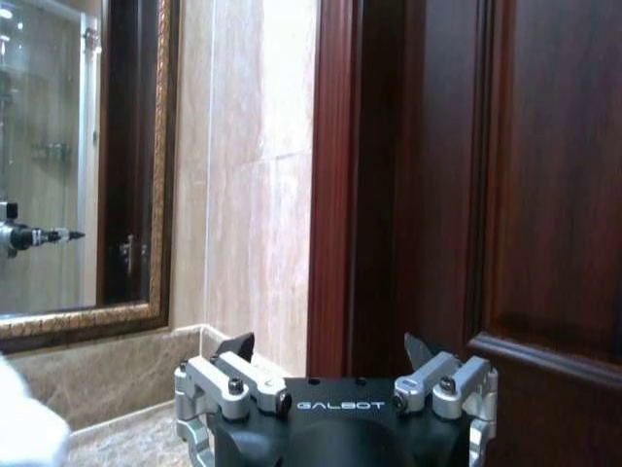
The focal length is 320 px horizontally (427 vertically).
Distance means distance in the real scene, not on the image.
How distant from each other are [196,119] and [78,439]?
527 millimetres

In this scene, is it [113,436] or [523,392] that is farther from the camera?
[113,436]

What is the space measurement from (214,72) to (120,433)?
1.973 feet

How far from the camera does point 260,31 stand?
616 millimetres

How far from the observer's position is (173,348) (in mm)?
683

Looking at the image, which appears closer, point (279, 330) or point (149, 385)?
point (279, 330)

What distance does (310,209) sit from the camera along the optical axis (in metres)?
0.500

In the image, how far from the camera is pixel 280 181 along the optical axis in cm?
55.5

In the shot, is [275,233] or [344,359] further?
[275,233]

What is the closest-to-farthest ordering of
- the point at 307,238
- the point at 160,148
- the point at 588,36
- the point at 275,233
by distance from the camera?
the point at 588,36, the point at 307,238, the point at 275,233, the point at 160,148

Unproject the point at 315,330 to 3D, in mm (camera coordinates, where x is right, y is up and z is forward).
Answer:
(3, -99, 455)

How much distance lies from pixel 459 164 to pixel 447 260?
9.8 centimetres

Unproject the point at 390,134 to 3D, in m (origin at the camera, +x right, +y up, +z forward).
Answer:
(0.117, 0.118, 0.478)

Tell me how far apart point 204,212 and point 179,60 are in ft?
0.828

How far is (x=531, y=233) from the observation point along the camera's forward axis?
366mm

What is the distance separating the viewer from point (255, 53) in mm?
627

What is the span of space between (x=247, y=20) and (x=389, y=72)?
0.345 meters

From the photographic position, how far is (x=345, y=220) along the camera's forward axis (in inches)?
16.99

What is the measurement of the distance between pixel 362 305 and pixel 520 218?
213 mm

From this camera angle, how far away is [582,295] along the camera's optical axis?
0.332 meters

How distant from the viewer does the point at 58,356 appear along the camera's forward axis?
1.812 feet

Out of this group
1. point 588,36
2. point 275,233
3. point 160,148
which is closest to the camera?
point 588,36

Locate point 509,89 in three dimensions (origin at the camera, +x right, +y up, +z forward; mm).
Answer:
(242, 137, 384)
